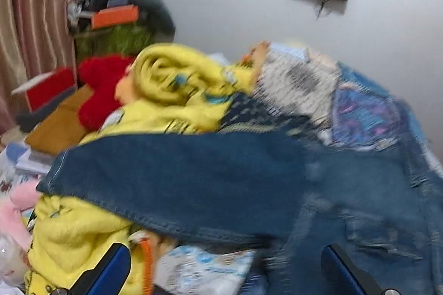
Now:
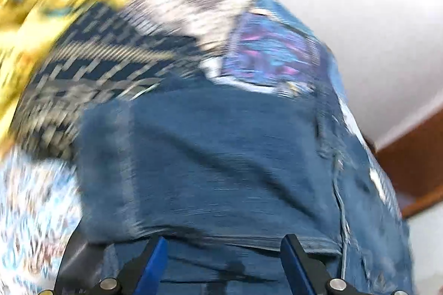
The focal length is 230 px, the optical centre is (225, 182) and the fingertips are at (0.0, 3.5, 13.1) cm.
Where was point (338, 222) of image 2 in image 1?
[427, 237]
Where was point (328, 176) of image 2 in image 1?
[417, 201]
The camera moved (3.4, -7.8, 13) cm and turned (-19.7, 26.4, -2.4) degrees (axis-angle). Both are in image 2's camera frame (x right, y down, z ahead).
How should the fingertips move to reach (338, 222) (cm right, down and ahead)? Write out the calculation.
Same point in image 1: (427, 237)
Lens distortion: too large to triangulate
Depth ≈ 26.0 cm
Right of the camera ≈ 14.1 cm
Down from the camera ≈ 4.9 cm
From the fingertips = (right, down, depth) - fingertips = (14.1, 4.9, 26.0) - (0.0, 3.5, 13.1) = (14.1, 1.4, 12.9) cm
Would closing now pinch that exact spot? no
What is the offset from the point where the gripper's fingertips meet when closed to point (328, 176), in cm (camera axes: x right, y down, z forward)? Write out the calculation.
Same point in image 1: (417, 201)
Lens distortion: too large to triangulate
Depth ≈ 29.8 cm
Right of the camera ≈ 14.4 cm
Down from the camera ≈ -0.8 cm
From the fingertips = (right, down, depth) - fingertips = (14.4, -0.8, 29.8) - (0.0, 3.5, 13.1) = (14.4, -4.3, 16.7) cm
Would closing now pinch that exact spot? no
